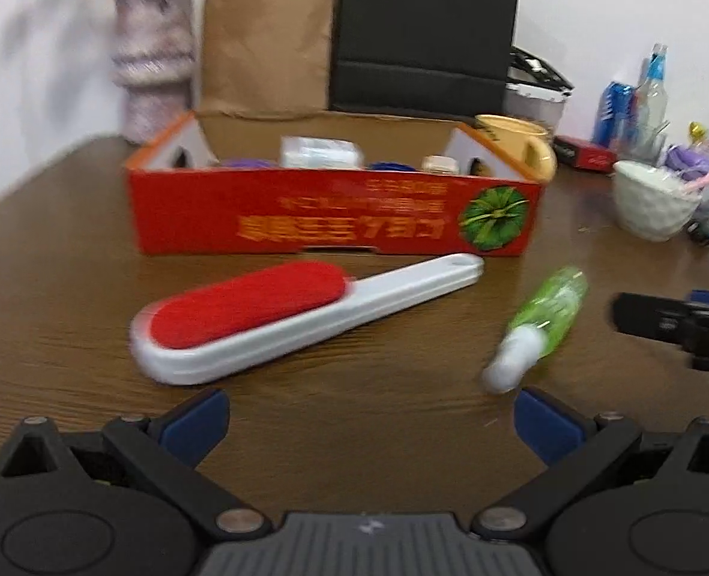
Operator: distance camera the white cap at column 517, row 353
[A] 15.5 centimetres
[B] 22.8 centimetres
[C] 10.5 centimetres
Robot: B
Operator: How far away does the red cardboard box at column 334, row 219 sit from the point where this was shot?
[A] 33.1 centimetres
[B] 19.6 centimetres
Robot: A
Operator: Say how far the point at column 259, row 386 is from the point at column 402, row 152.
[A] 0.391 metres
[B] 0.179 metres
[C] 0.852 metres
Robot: A
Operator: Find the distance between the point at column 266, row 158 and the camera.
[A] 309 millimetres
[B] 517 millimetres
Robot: B
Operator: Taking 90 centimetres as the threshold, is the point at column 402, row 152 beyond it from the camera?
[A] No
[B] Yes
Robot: A
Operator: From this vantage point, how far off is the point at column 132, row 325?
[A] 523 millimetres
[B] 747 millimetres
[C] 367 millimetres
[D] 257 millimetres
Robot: D
